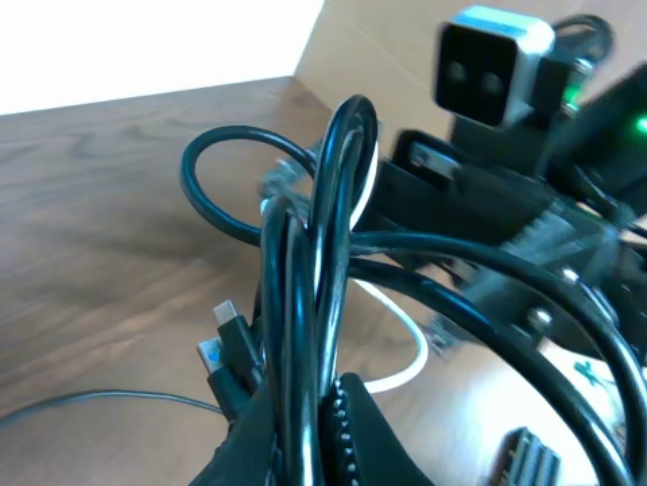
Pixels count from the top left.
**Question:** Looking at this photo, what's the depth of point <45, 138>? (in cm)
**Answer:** 54.1 centimeters

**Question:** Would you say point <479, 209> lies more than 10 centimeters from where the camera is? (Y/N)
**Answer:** Y

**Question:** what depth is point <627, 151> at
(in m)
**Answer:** 0.232 meters

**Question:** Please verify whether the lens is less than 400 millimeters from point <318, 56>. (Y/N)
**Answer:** N

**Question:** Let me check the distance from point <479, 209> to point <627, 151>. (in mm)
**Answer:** 93 millimeters

